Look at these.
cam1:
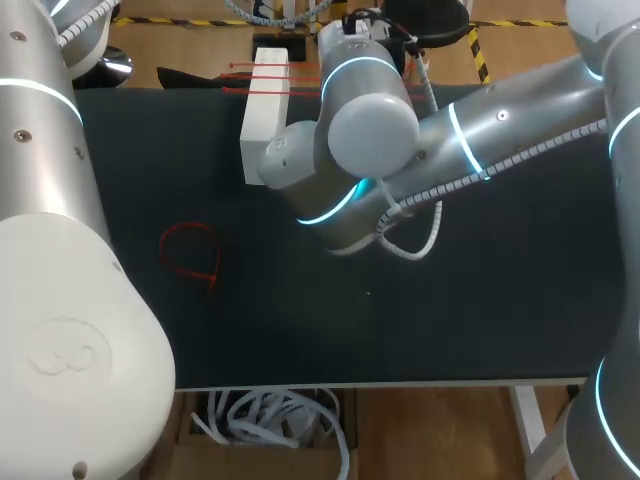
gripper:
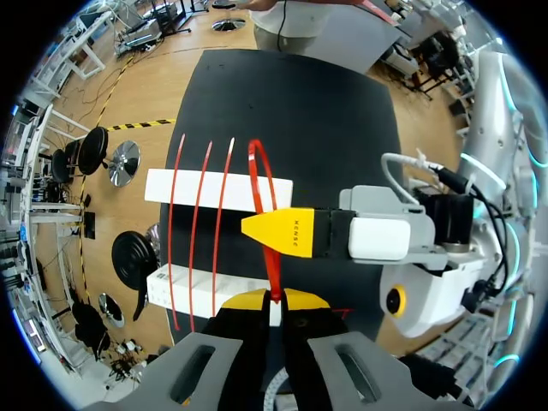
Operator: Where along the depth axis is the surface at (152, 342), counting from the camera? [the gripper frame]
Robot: About 102.5 cm
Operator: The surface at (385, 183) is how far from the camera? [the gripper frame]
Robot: About 47.1 cm
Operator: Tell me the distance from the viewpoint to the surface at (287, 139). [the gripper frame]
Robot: About 42.8 cm
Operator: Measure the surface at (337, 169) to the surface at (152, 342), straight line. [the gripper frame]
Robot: About 194.0 cm
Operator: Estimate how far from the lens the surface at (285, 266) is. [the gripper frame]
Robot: About 42.7 cm
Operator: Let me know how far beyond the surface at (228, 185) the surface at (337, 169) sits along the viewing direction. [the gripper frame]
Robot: About 14.6 cm
